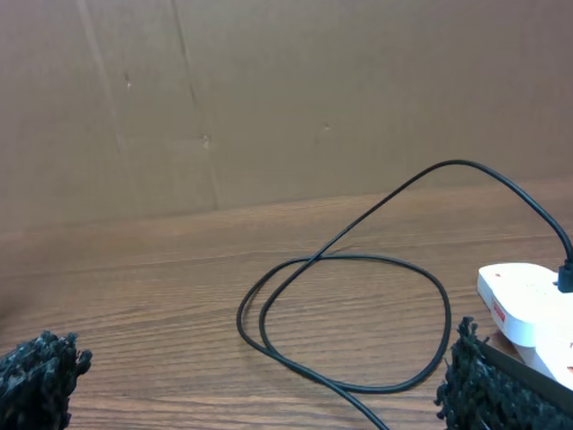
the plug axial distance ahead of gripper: 15.4 cm
